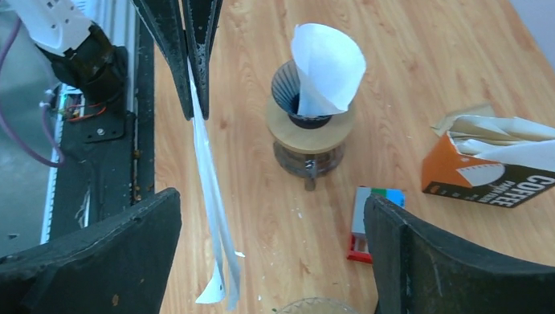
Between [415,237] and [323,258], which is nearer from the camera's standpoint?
[415,237]

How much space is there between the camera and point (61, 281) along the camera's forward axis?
0.239 ft

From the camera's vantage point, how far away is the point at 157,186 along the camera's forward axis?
0.536 m

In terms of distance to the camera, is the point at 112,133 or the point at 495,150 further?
the point at 112,133

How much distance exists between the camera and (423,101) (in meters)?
0.580

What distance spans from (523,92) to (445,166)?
0.922 feet

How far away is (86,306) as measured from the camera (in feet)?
0.267

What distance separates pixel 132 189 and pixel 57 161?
0.447 ft

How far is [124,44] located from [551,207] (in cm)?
77.4

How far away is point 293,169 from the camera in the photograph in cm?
50.9

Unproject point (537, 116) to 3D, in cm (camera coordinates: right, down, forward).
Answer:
(43.3, -6.8, 55.7)

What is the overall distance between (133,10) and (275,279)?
0.598m

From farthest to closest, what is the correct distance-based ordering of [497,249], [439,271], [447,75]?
[447,75]
[497,249]
[439,271]

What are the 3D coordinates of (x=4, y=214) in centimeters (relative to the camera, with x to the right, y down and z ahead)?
(-41.2, 8.6, 52.6)

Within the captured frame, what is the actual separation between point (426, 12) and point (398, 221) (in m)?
0.691

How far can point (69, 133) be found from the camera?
580 millimetres

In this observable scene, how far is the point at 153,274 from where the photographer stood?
0.397 feet

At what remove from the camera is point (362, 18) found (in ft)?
2.198

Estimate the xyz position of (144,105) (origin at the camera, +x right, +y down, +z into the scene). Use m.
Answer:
(-0.238, -0.092, 0.621)

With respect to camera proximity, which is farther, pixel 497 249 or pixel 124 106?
pixel 124 106

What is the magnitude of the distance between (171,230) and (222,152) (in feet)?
1.388

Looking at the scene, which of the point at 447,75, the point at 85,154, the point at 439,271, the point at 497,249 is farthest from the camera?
the point at 447,75

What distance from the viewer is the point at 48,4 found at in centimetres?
42.4
